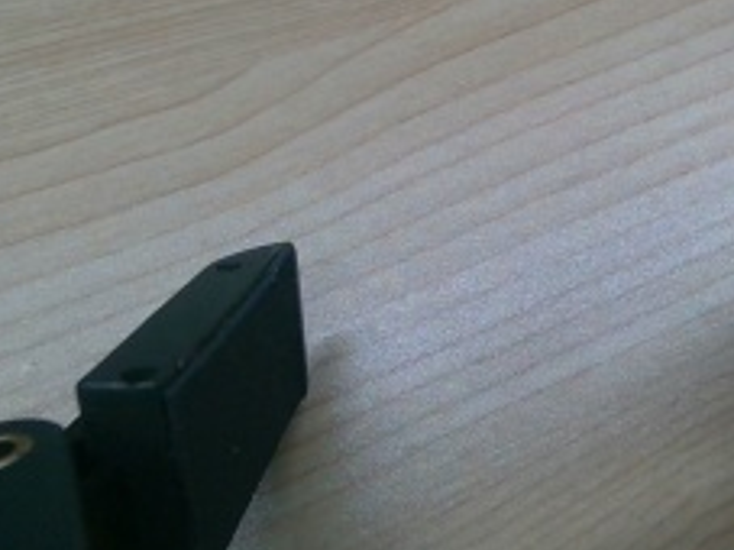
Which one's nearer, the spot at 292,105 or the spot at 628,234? The spot at 628,234
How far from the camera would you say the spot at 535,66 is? About 13.2 cm
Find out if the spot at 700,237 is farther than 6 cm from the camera Yep
